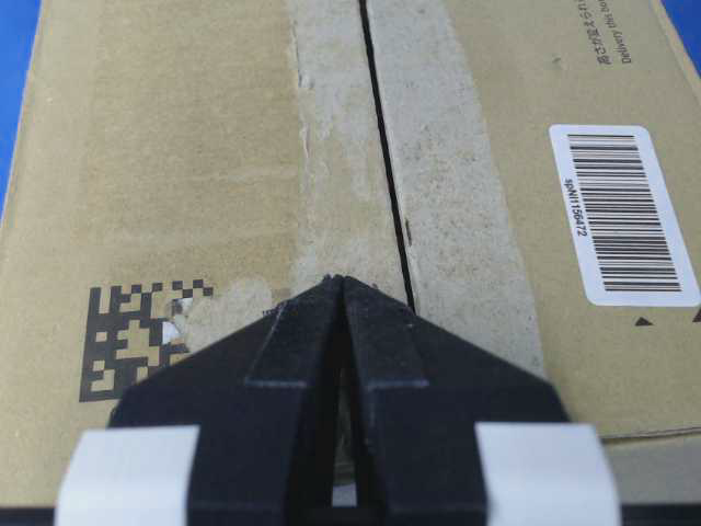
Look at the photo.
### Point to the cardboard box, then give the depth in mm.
<165, 164>, 153 mm

